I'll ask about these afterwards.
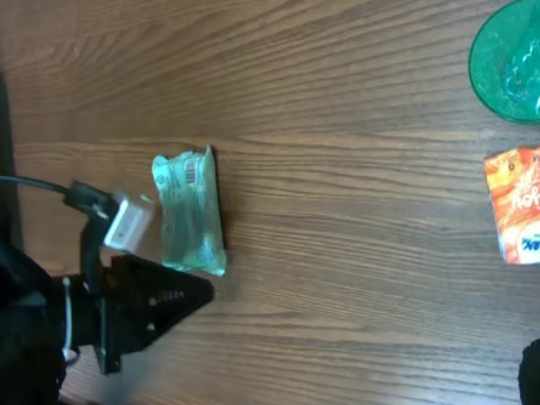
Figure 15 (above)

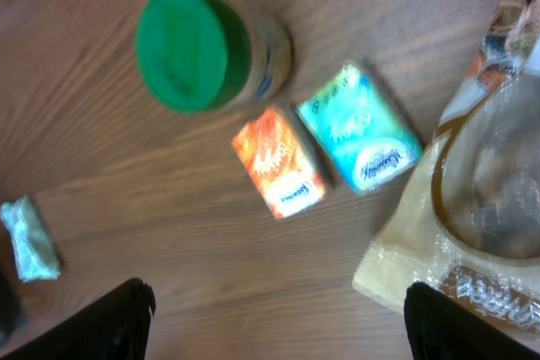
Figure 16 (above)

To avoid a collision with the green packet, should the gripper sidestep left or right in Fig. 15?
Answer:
Right.
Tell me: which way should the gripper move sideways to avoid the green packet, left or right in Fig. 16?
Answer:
Left.
